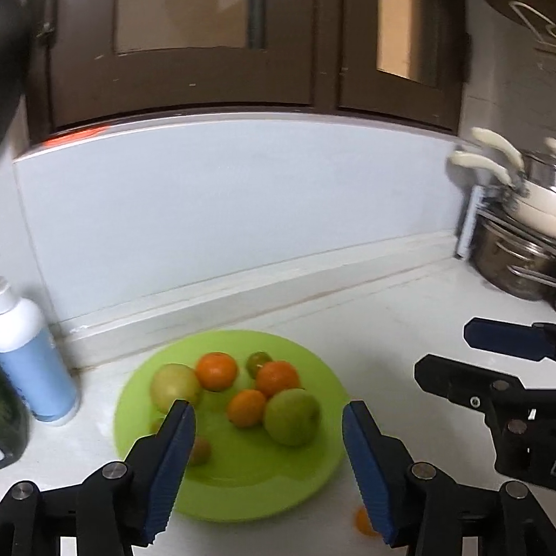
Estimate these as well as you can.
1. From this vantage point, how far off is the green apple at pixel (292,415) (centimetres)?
From where the picture was taken, the green apple at pixel (292,415) is about 25.9cm away.
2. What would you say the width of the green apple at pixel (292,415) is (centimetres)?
The width across the green apple at pixel (292,415) works out to 4.7cm.
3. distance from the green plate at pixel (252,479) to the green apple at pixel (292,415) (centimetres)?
In the real scene, the green plate at pixel (252,479) and the green apple at pixel (292,415) are separated by 6.3cm, point to point.
